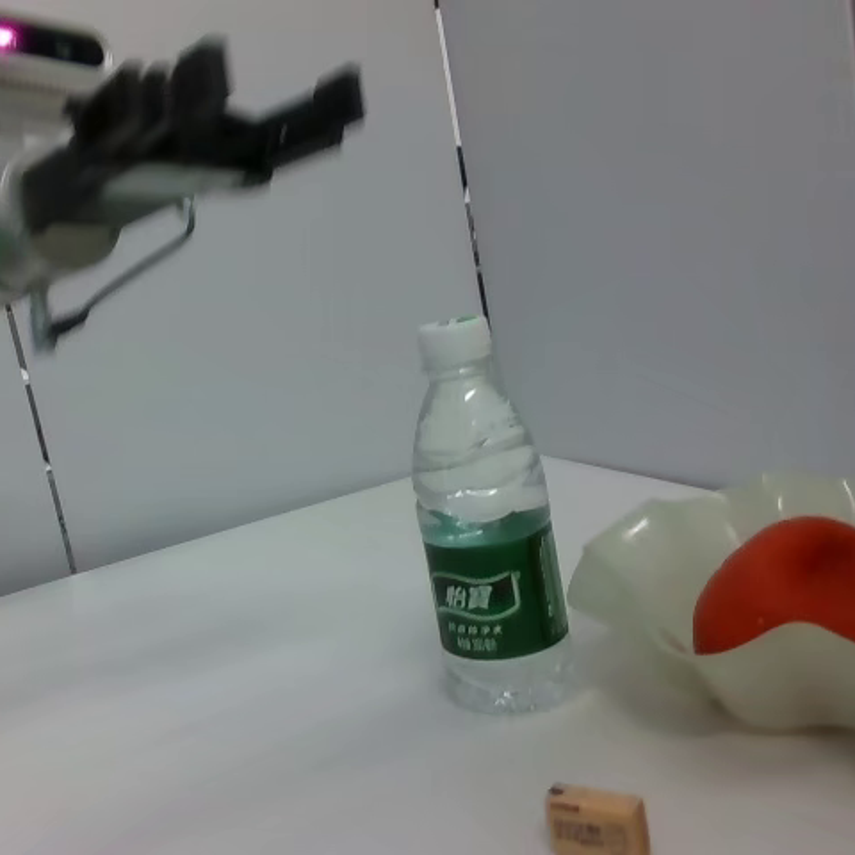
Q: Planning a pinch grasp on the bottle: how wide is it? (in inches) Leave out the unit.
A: 2
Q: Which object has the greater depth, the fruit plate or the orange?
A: fruit plate
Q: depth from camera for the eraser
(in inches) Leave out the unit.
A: 15
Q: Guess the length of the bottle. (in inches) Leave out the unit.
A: 7
